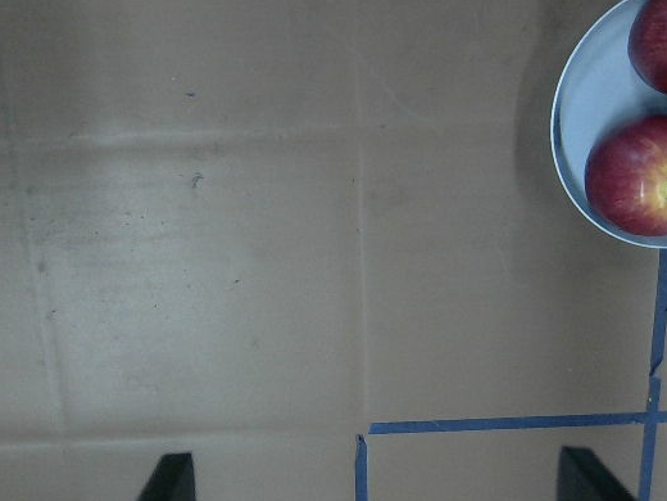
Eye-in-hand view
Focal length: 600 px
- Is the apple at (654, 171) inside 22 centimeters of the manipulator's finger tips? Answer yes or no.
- No.
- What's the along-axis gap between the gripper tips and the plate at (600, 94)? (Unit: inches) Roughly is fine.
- ~11 inches.
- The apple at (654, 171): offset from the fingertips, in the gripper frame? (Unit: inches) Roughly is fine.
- 7 inches right, 3 inches up, 9 inches forward.
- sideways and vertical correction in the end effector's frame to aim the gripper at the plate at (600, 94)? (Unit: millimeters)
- 178 millimeters right, 141 millimeters up.
